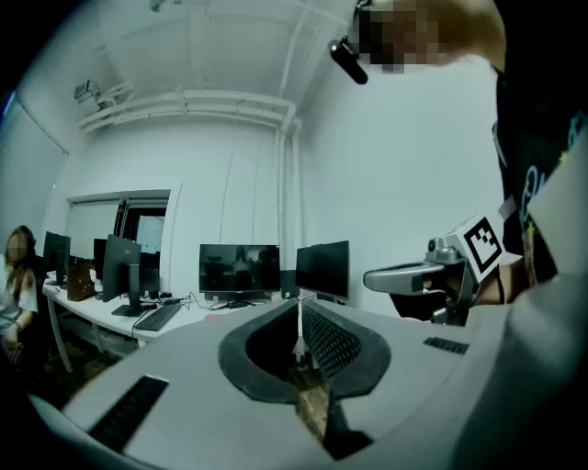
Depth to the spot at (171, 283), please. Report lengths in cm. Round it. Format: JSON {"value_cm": 96}
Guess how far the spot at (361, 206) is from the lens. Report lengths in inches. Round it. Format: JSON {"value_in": 36}
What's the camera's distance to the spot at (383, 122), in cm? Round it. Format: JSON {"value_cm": 70}
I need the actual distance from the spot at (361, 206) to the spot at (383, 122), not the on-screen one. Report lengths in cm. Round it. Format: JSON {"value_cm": 62}
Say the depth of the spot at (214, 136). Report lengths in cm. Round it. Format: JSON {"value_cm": 127}
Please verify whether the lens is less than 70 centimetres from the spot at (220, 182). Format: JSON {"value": false}
